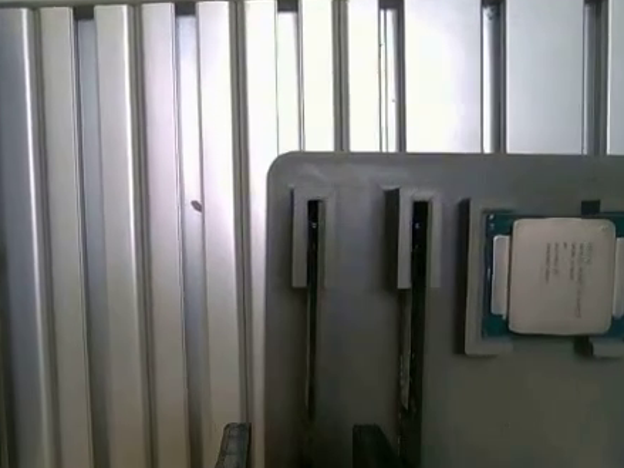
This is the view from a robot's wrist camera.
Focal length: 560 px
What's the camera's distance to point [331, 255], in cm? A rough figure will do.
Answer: 20 centimetres
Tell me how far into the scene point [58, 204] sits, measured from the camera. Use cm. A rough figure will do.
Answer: 22 centimetres
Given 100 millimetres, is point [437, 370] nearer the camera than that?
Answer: no
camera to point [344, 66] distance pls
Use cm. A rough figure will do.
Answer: 23 centimetres
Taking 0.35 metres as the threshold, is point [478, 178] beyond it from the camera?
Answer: no
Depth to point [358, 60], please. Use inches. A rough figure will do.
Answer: 9 inches
